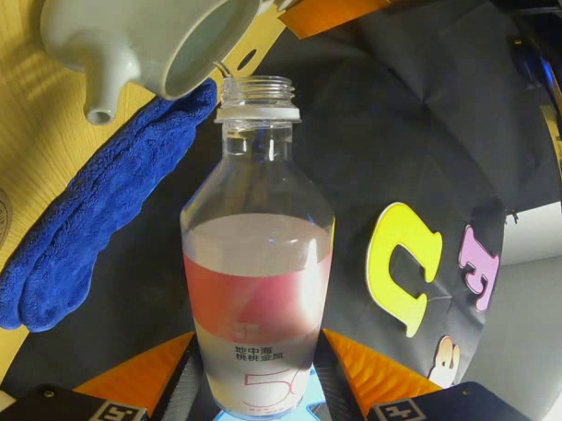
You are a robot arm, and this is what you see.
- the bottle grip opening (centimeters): 4.9
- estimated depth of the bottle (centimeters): 8.9
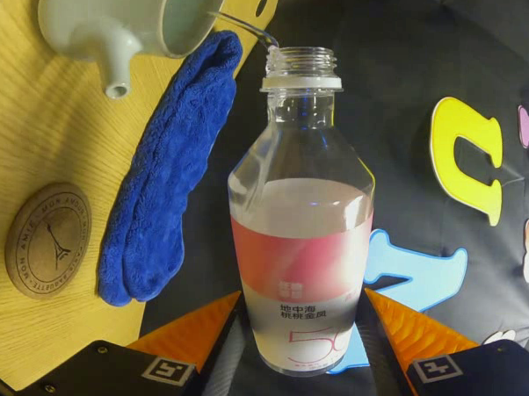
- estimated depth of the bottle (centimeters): 9.2
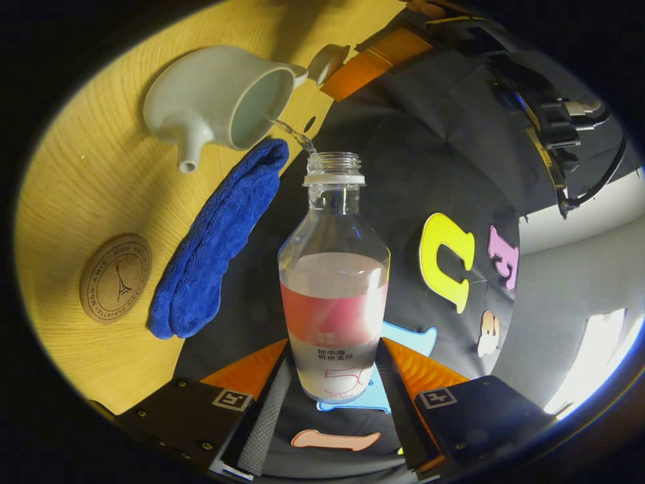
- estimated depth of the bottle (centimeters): 8.9
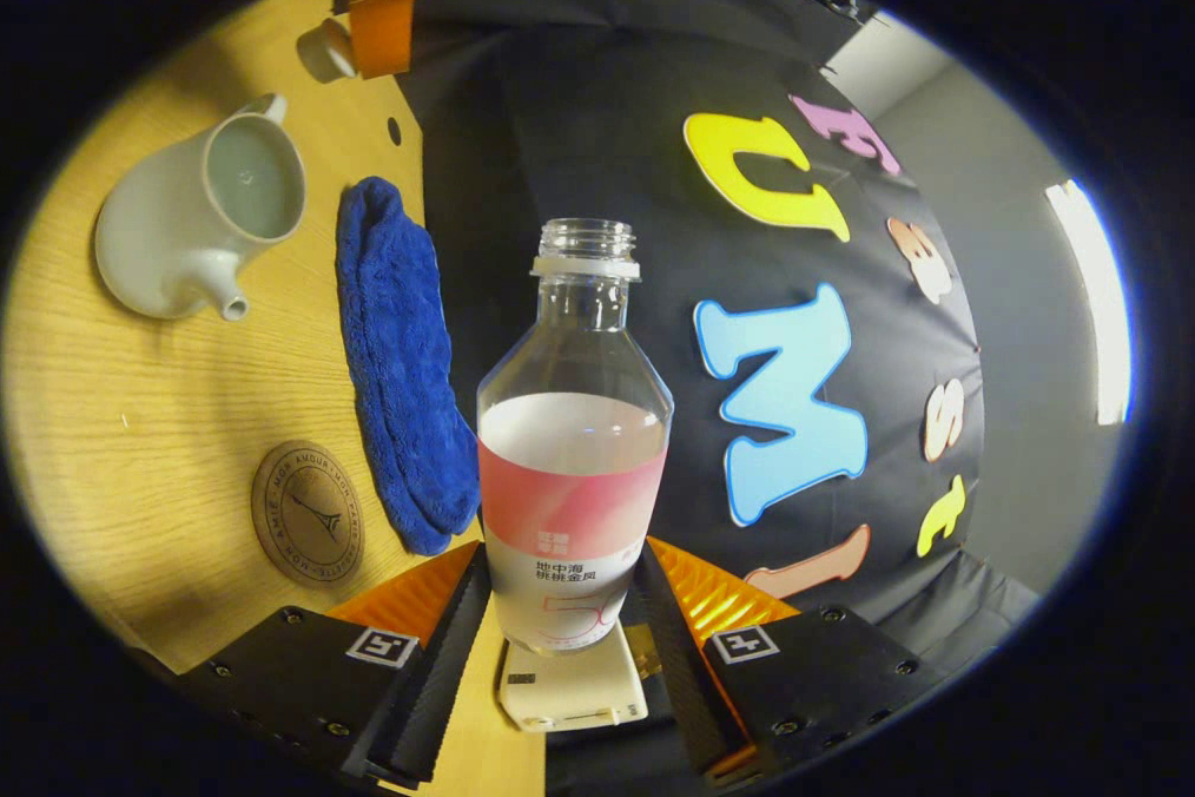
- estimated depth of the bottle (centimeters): 8.9
